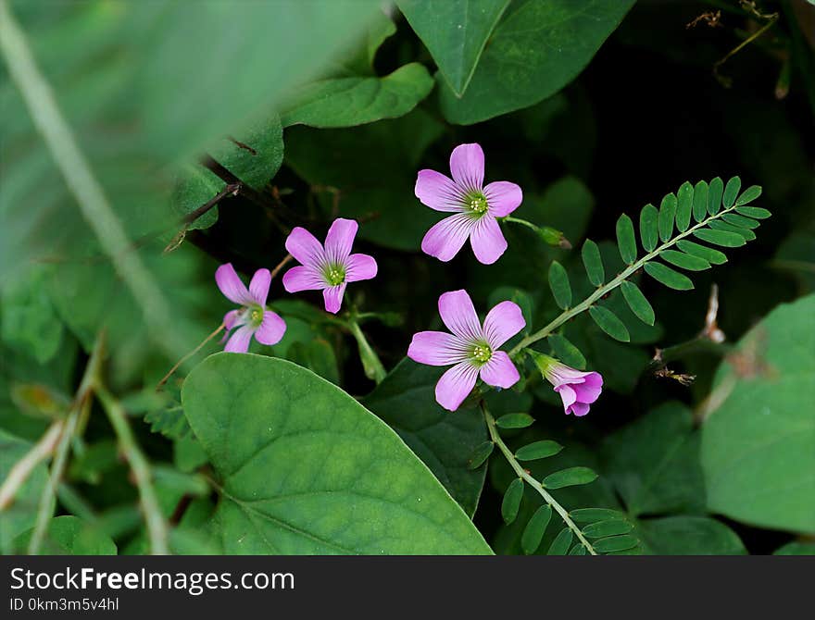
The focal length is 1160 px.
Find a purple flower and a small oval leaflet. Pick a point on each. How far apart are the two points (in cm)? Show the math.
Purple flower: pixel (469, 347), depth ~ 18.1 cm
Small oval leaflet: pixel (570, 477), depth ~ 17.5 cm
Offset across the image ~ 2.5 cm
Depth offset = 18.1 - 17.5 = 0.6 cm
Distance = sqrt(offset across the image**2 + depth offset**2) = sqrt(2.5**2 + 0.6**2) = 2.6 cm
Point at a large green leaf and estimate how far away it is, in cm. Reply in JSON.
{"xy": [312, 467], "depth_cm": 17.8}
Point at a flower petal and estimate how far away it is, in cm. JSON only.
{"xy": [436, 348], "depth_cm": 17.8}
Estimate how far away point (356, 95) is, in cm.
20.0
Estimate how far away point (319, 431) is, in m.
0.177
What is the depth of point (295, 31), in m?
0.127
